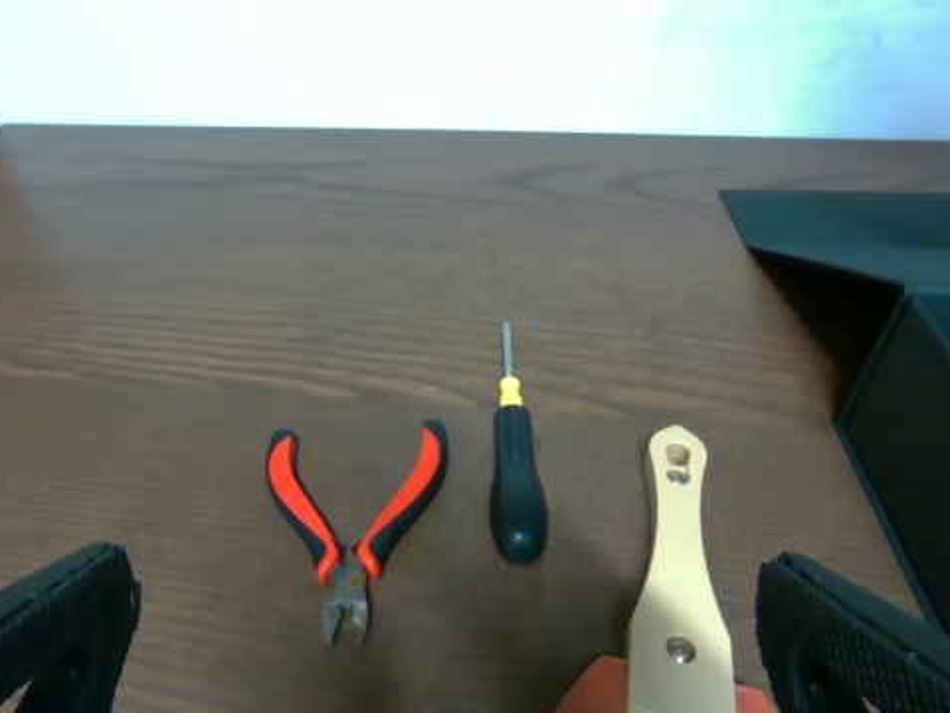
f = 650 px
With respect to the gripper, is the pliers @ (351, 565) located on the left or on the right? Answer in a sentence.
With the gripper as reference, the pliers @ (351, 565) sits to the left.
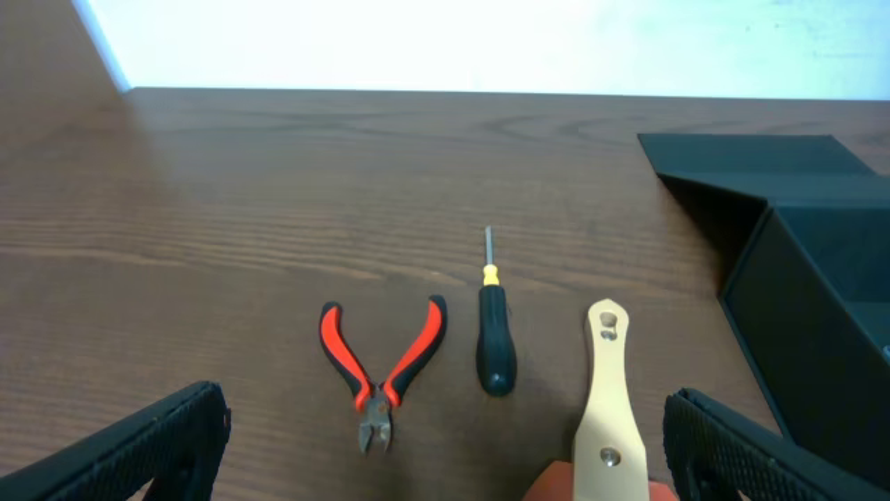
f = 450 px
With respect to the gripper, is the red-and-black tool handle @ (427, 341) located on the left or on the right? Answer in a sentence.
With the gripper as reference, the red-and-black tool handle @ (427, 341) sits to the left.
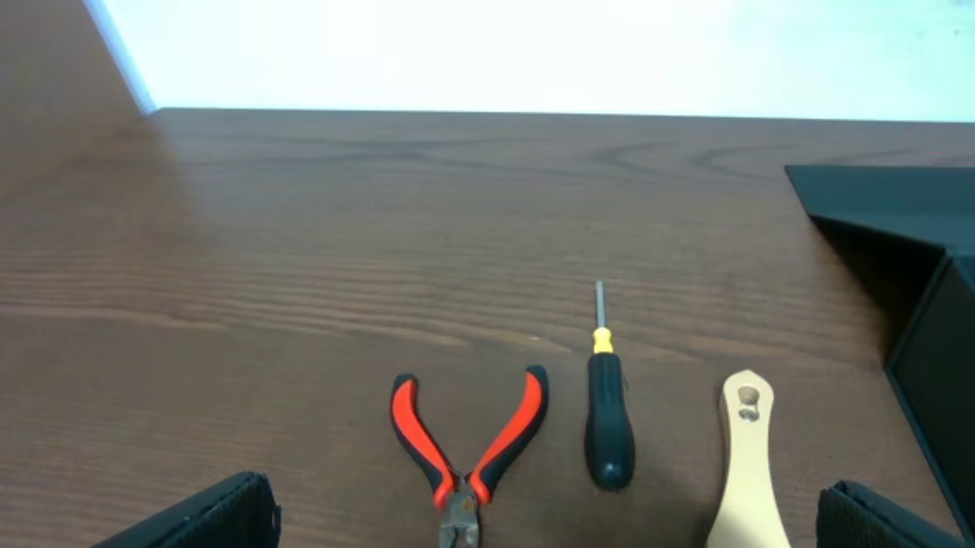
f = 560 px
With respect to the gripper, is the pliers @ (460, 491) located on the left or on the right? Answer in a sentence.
With the gripper as reference, the pliers @ (460, 491) sits to the left.
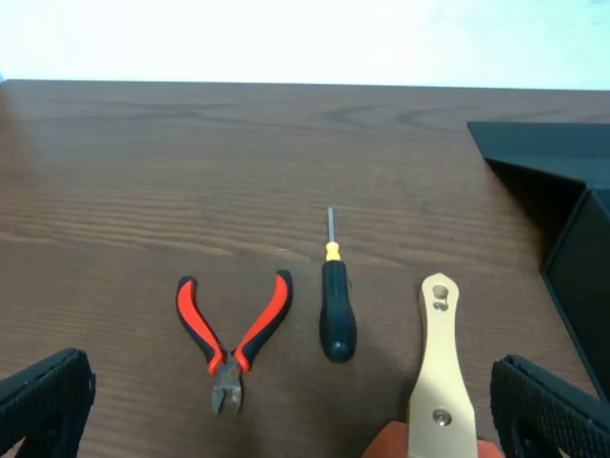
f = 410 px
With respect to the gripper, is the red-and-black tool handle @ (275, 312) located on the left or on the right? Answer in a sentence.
With the gripper as reference, the red-and-black tool handle @ (275, 312) sits to the left.
